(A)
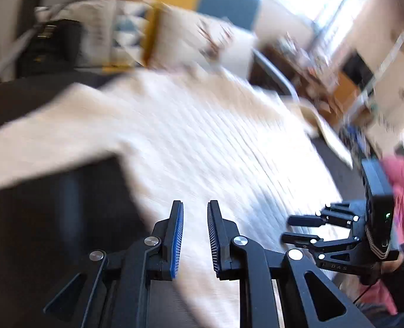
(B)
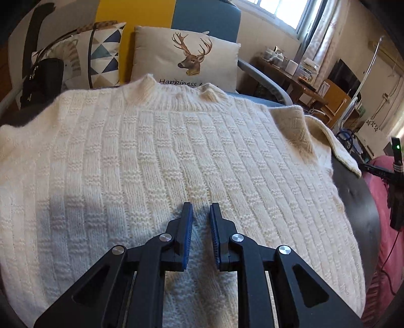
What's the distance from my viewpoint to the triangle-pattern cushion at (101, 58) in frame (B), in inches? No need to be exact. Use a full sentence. Looking through the camera, the triangle-pattern cushion at (101, 58) in frame (B) is about 15 inches away.
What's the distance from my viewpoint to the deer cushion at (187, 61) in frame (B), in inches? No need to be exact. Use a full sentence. The scene depth at the deer cushion at (187, 61) in frame (B) is 21 inches.
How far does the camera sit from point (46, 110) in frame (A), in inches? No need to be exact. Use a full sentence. The range from the camera to point (46, 110) in frame (A) is 8 inches.
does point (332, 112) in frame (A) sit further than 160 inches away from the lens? nope
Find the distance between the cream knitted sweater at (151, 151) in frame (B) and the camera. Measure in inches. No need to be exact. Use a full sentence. The cream knitted sweater at (151, 151) in frame (B) appears at a camera distance of 6 inches.
